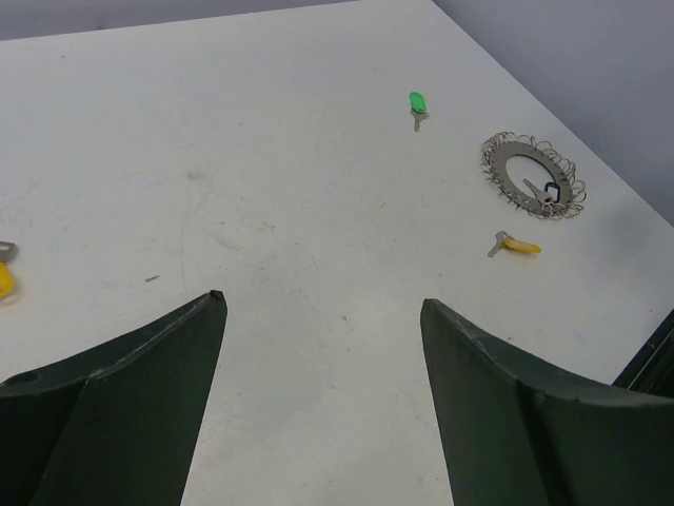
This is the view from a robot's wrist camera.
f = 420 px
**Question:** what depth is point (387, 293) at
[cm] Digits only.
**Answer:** 44.0

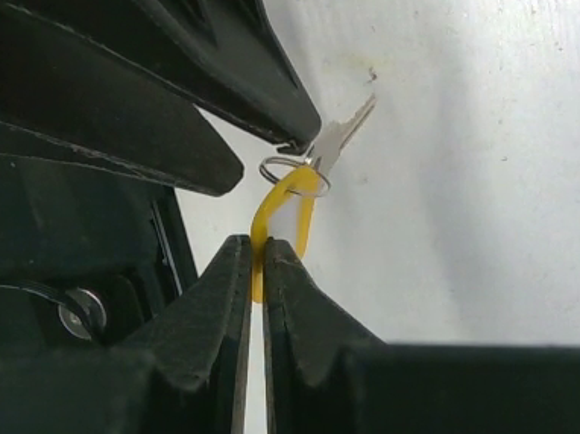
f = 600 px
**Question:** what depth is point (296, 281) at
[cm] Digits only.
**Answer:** 11.2

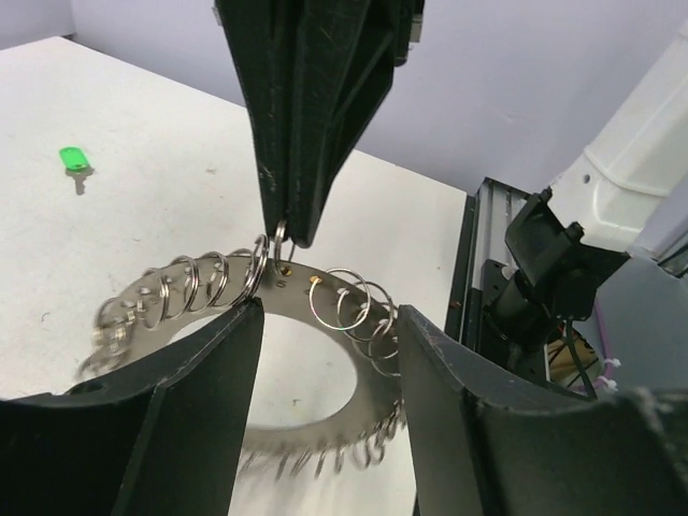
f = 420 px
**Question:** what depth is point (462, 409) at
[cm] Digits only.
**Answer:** 6.8

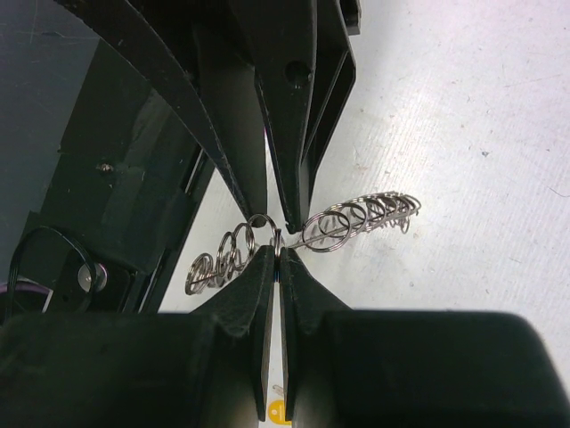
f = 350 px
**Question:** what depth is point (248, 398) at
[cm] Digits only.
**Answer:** 6.4

